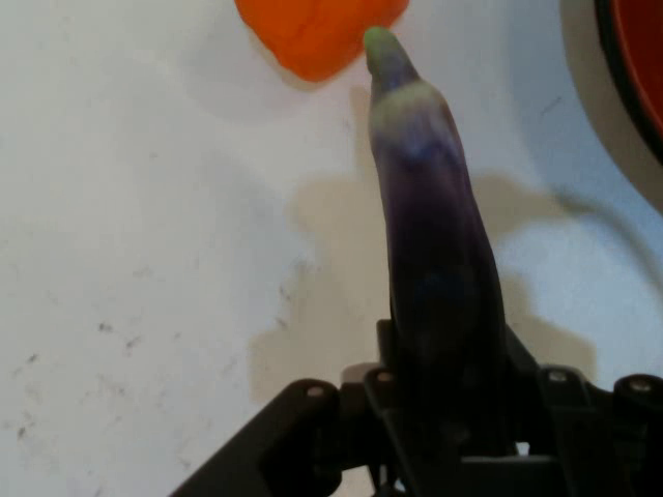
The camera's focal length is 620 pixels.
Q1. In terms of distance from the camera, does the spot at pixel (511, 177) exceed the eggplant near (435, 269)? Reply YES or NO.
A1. YES.

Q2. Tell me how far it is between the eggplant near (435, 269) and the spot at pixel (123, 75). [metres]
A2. 0.214m.

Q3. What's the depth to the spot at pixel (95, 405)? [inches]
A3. 11.9in.

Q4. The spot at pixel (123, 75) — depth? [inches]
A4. 12.0in.

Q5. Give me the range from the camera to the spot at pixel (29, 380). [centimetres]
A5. 31.0cm.

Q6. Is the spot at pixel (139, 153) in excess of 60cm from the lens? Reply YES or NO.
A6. NO.

